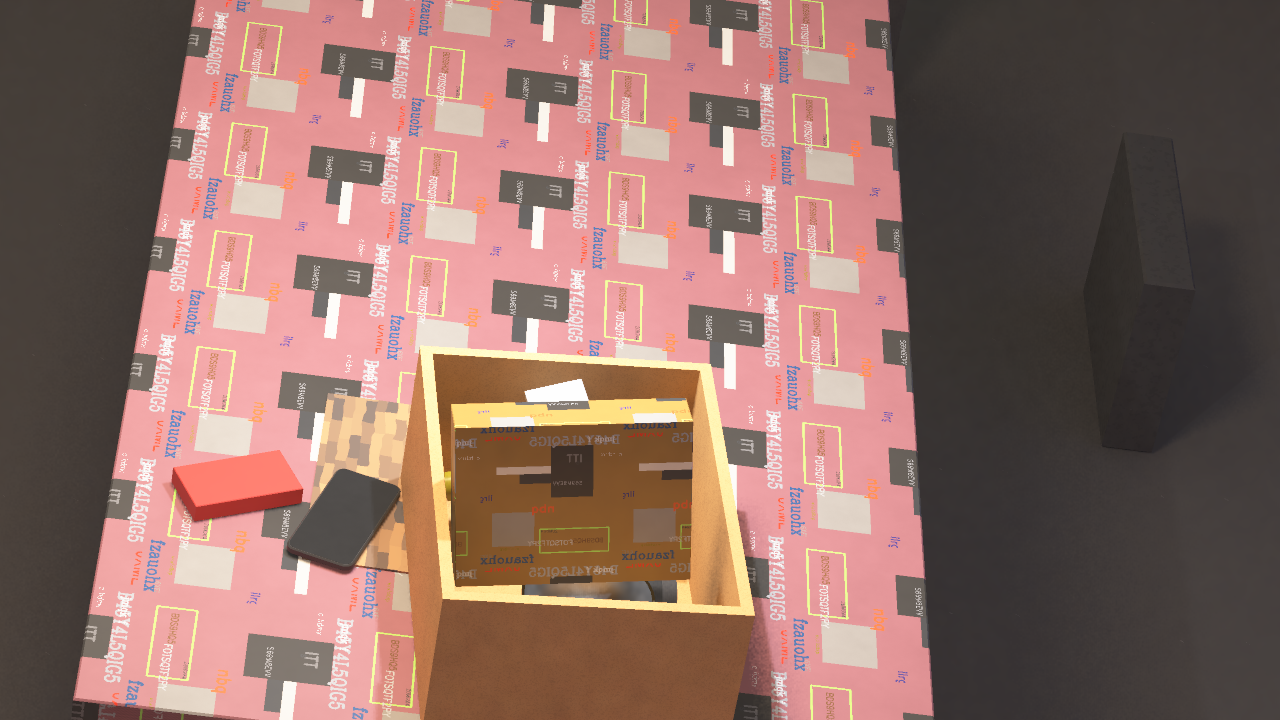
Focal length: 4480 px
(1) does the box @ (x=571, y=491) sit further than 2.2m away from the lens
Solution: yes
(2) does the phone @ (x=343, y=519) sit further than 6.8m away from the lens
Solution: no
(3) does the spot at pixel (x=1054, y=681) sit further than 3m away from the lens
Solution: yes
